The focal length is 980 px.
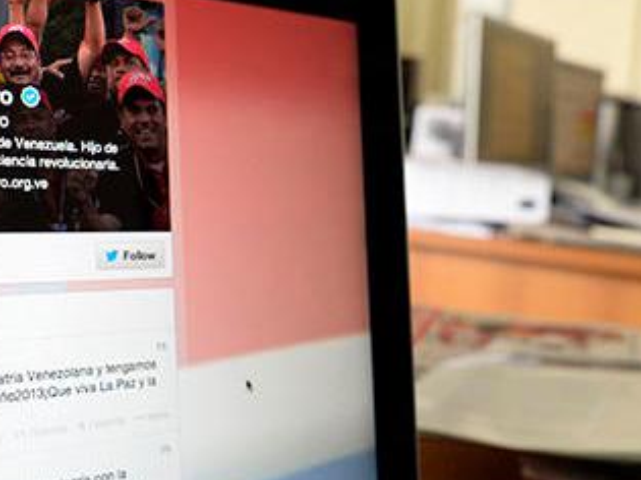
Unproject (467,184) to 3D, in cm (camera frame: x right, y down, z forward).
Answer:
(27, -10, 181)

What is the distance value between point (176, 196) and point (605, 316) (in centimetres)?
137

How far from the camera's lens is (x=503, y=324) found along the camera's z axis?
1.03m

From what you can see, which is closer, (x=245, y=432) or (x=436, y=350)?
(x=245, y=432)

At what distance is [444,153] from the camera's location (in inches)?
82.7

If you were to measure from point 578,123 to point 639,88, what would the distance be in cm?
56

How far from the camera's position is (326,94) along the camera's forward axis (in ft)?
1.25

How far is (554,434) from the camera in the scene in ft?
2.04

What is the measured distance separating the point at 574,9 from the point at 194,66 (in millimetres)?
2653

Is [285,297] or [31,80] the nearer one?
[31,80]

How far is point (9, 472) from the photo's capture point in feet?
0.95

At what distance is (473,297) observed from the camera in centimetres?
175

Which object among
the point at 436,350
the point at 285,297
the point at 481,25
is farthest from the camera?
the point at 481,25

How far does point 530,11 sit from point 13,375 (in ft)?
9.02

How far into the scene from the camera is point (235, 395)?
340 millimetres

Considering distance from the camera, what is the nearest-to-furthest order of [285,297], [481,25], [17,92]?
[17,92]
[285,297]
[481,25]

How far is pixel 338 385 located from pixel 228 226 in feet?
0.26

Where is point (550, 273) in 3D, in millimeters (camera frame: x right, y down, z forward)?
(389, 57, 1642)

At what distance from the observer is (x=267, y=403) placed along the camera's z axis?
1.14 ft

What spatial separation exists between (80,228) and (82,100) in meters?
0.04

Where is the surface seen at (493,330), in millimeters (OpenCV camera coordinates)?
(176, 92, 992)

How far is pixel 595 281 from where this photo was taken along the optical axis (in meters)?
1.60

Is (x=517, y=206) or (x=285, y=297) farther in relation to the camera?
(x=517, y=206)
